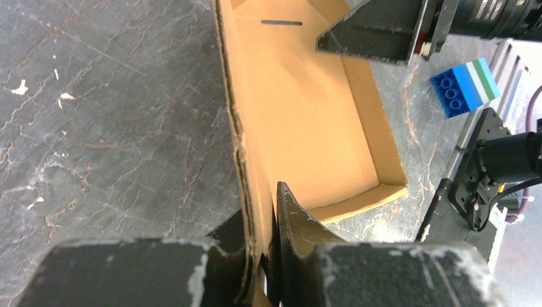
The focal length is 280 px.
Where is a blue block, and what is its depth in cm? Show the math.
Pixel: (461, 89)
Edge pixels: (446, 70), (466, 112)
Apparent size = sqrt((466 - 446)**2 + (112 - 70)**2) = 47 px
Actual size ~ 6.4 cm
Depth = focal length * actual size / apparent size = 280 * 6.4 / 47 = 38.1 cm
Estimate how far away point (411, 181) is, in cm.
33.1
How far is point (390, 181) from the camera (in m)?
0.280
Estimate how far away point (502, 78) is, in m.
0.491
